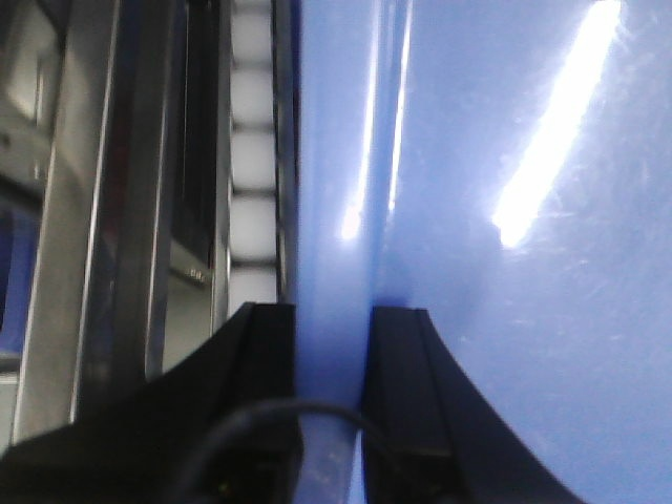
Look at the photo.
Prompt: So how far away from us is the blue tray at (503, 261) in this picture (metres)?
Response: 0.147

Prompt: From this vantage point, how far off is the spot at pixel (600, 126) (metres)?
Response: 0.142

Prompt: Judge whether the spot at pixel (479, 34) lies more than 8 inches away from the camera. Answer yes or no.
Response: no

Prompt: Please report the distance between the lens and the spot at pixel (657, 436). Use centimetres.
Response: 15.8

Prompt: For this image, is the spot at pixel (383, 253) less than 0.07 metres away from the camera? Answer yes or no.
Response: no

